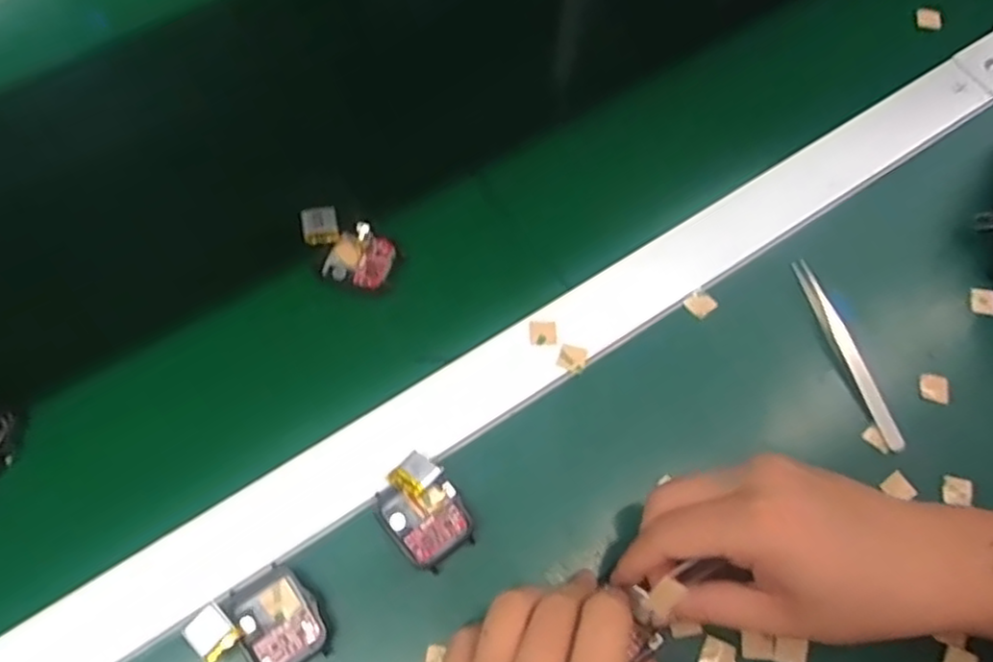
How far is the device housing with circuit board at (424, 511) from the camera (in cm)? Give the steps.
Edge pixels: (405, 458), (472, 543)
Physical size across the view ~ 5.3 cm
Apparent size = sqrt((472 - 405)**2 + (543 - 458)**2) = 108 px
Focal length ~ 690 px
Depth = focal length * physical size / apparent size = 690 * 5.3 / 108 = 33.9 cm
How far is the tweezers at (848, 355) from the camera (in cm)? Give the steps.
Edge pixels: (796, 260), (900, 451)
Physical size across the view ~ 12.2 cm
Apparent size = sqrt((900 - 796)**2 + (451 - 260)**2) = 217 px
Depth = focal length * physical size / apparent size = 690 * 12.2 / 217 = 38.8 cm
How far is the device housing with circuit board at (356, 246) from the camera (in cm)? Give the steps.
Edge pixels: (300, 219), (398, 260)
Physical size across the view ~ 6.0 cm
Apparent size = sqrt((398 - 300)**2 + (260 - 219)**2) = 106 px
Depth = focal length * physical size / apparent size = 690 * 6.0 / 106 = 39.1 cm
